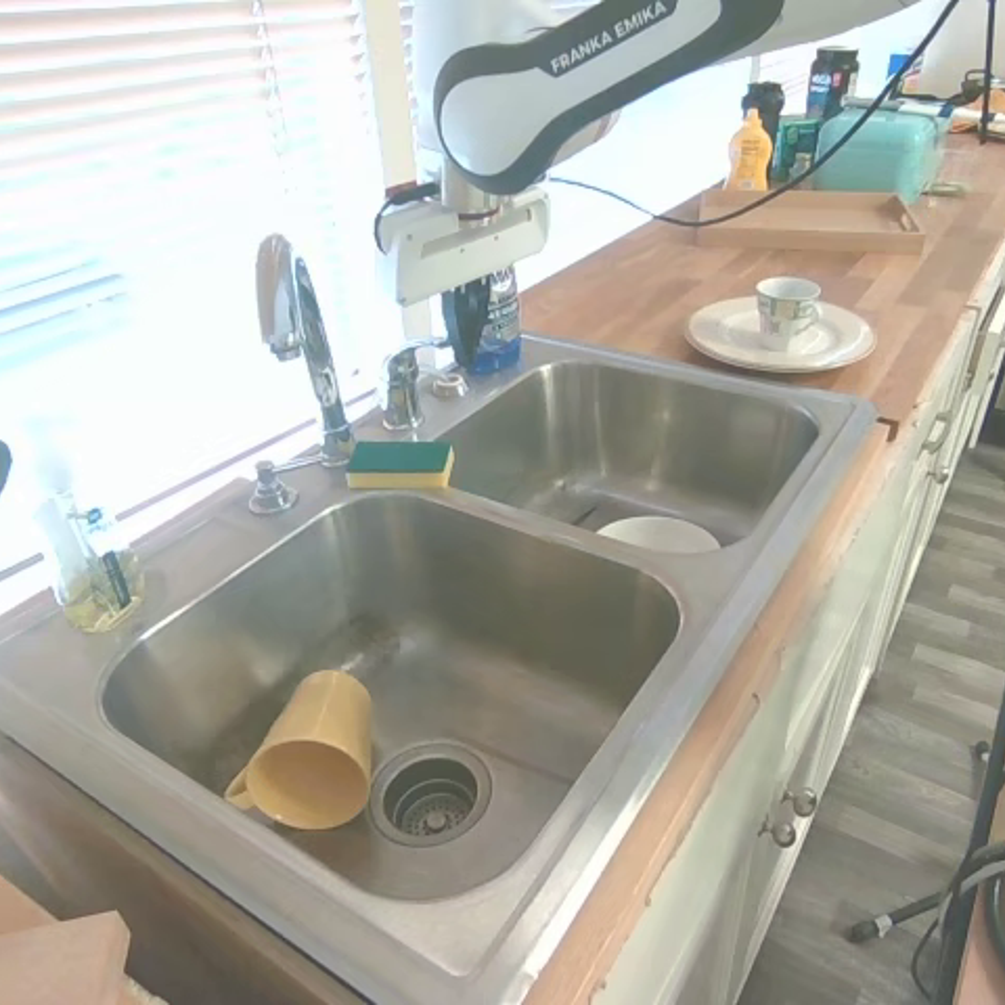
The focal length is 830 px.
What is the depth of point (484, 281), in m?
0.815
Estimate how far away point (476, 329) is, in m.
0.840
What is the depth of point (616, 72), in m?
0.532
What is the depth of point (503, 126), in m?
0.567
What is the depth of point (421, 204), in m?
0.720
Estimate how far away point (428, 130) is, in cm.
69.4
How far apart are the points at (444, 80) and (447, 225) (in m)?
0.163
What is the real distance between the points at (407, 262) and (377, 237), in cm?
3.2
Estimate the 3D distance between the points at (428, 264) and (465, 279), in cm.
6.2
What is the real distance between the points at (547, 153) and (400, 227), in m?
0.174
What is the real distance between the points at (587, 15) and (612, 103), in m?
0.053
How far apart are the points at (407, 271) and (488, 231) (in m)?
0.103
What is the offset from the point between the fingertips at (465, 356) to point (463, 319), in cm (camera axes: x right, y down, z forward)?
0.3, -2.9, -4.5
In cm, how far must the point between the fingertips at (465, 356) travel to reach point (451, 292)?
8.9
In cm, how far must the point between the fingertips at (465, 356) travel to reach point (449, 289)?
8.9
